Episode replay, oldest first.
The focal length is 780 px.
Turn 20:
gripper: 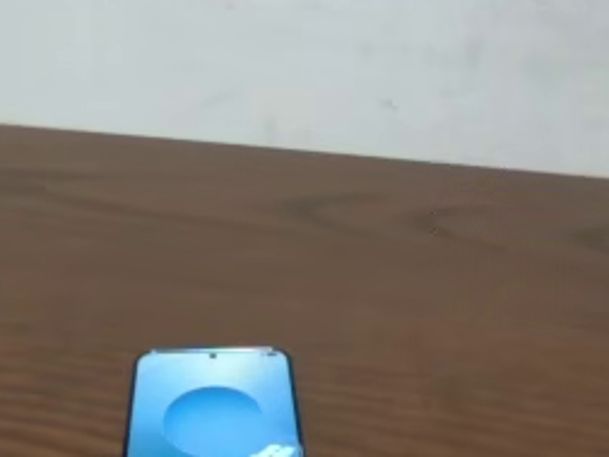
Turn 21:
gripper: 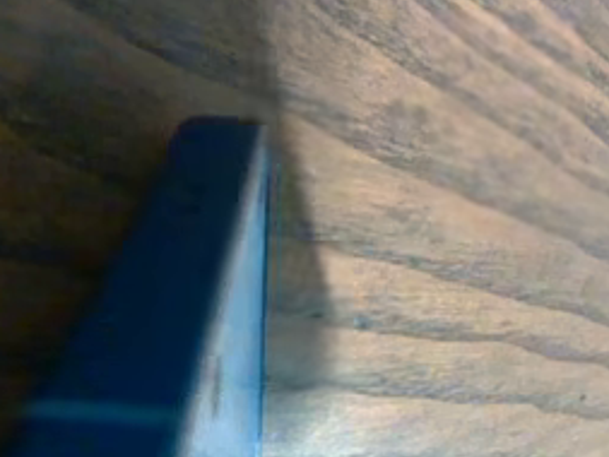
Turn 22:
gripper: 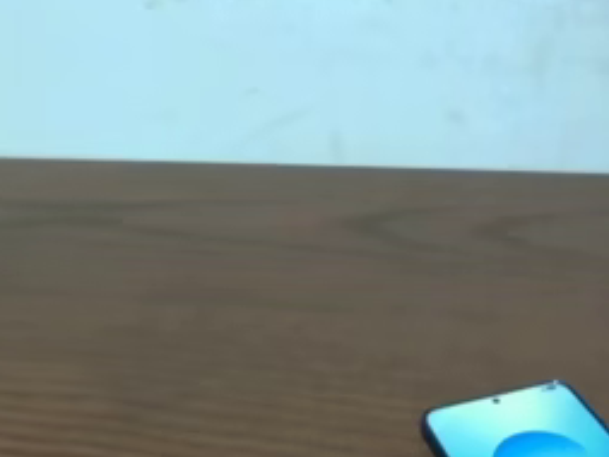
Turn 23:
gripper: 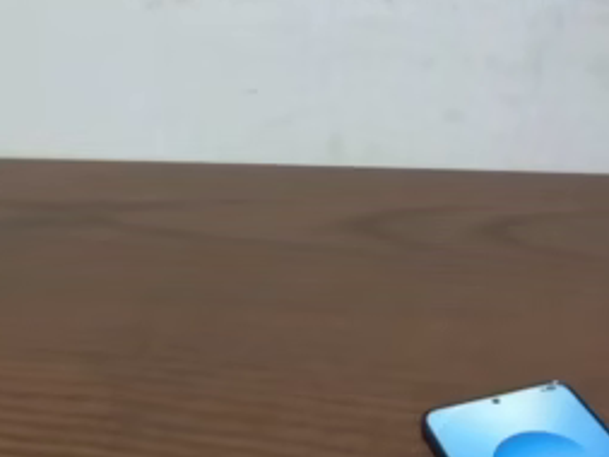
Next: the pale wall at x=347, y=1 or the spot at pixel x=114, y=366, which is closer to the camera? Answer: spot at pixel x=114, y=366
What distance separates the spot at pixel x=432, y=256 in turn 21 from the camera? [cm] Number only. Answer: 11.5
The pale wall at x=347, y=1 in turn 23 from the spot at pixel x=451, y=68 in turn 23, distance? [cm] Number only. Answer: 8.9
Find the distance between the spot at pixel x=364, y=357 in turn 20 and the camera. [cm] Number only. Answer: 39.6
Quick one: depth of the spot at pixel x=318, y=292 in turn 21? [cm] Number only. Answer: 9.9
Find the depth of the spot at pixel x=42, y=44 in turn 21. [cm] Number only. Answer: 6.3
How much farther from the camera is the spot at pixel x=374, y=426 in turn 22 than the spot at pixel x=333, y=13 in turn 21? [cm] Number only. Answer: 27.0
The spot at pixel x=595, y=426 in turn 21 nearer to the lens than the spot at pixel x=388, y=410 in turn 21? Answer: no
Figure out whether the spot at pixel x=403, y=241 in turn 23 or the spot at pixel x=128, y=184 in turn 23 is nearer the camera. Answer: spot at pixel x=403, y=241 in turn 23
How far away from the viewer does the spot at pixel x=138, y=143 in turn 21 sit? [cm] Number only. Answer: 7.2
